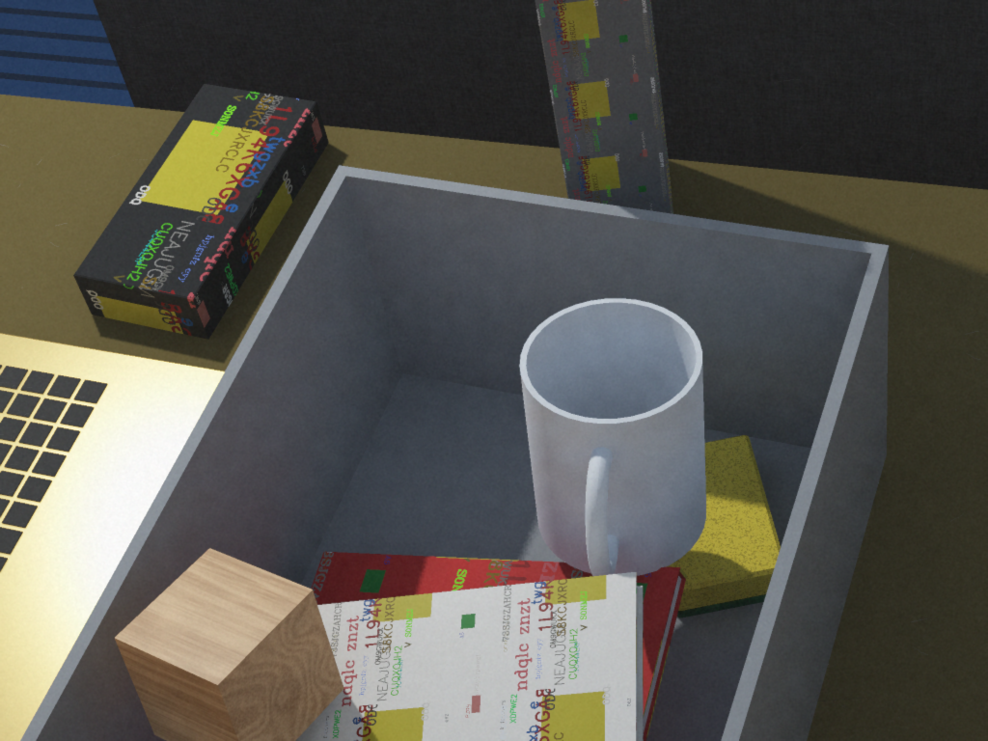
[INFO] the mug at <620, 454> vs the box at <203, 210> nearer: the mug
[INFO] camera-to-cube at <231, 655> distance: 81 centimetres
[INFO] the surface at <389, 441> depth estimate: 112 centimetres
[INFO] the surface at <706, 646> depth from viewpoint: 100 centimetres
